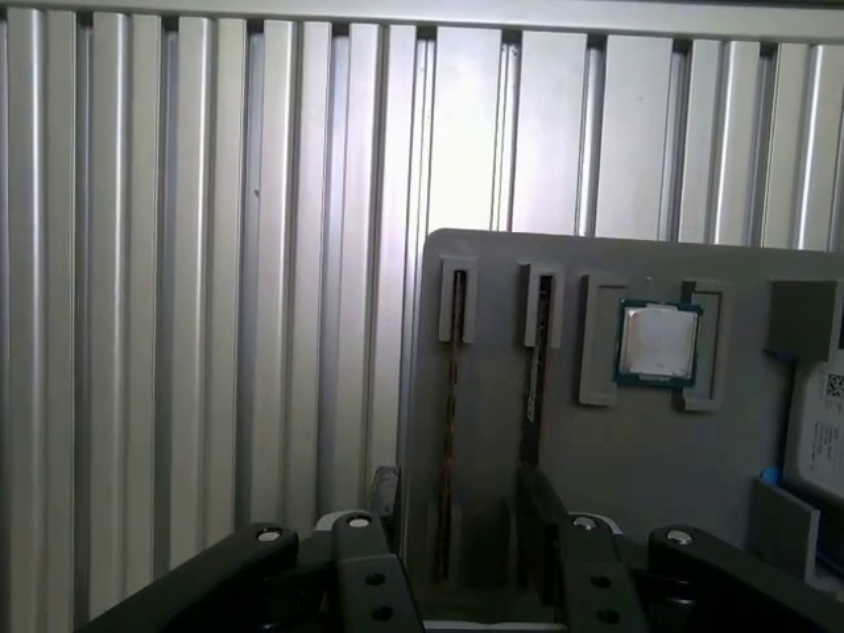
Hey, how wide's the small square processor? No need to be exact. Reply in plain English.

It measures about 33 mm.

